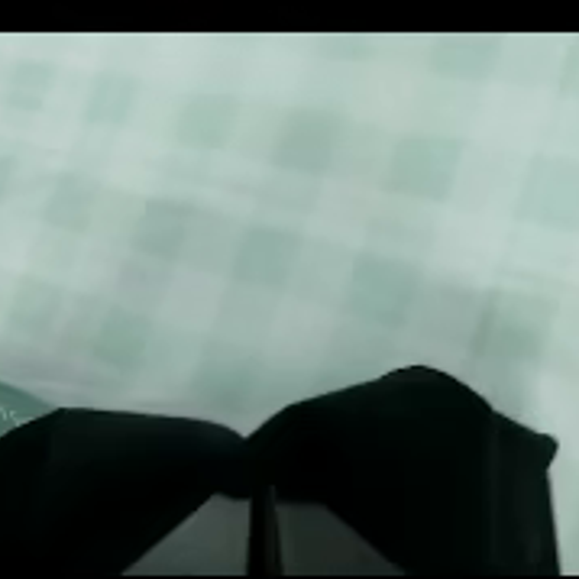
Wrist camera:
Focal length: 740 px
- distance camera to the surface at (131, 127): 0.53 metres
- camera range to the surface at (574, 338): 0.41 metres
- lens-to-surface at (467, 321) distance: 0.43 metres
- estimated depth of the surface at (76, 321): 0.50 metres
